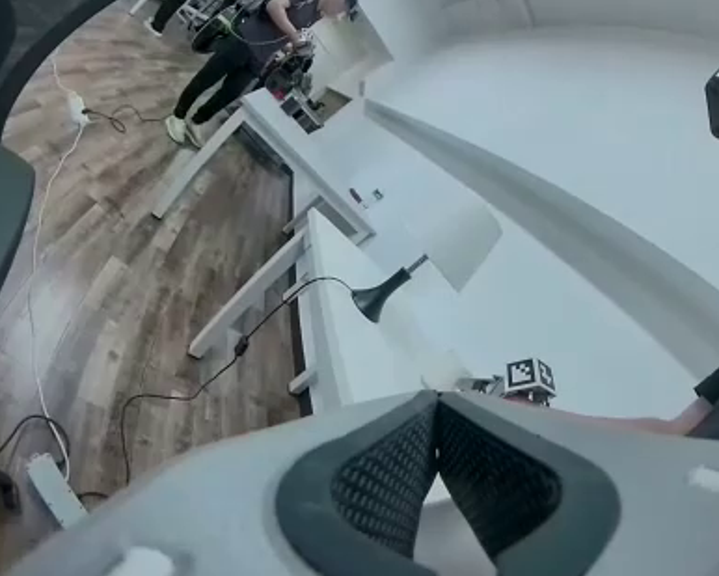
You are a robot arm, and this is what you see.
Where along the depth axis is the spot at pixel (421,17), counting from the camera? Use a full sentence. The range from the camera to the spot at pixel (421,17) is 2659 mm.
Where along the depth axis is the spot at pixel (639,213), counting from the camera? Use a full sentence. The range from the camera to the spot at pixel (639,213) is 555 mm.
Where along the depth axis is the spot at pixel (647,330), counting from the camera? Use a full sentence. The range from the camera to the spot at pixel (647,330) is 539 mm.
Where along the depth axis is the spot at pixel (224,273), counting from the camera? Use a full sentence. The range from the camera to the spot at pixel (224,273) is 1535 mm.
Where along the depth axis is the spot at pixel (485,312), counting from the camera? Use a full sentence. The range from the camera to the spot at pixel (485,312) is 954 mm.
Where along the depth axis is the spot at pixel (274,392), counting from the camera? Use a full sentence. The range from the camera to the spot at pixel (274,392) is 1285 mm.
